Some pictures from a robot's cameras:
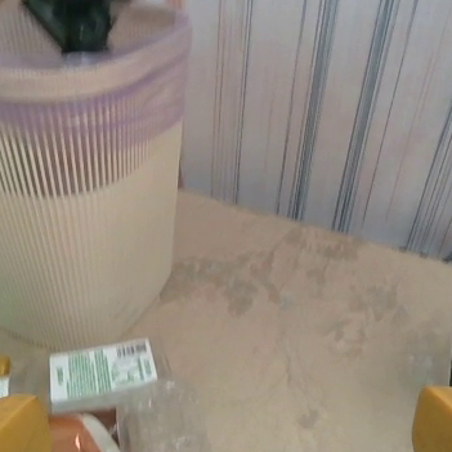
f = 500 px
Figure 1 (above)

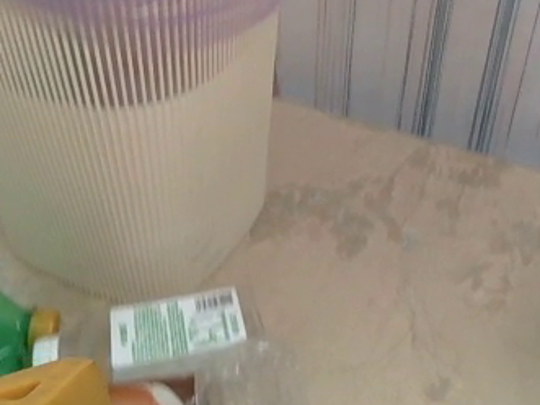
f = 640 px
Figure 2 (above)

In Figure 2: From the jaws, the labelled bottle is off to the left as seen in the photo.
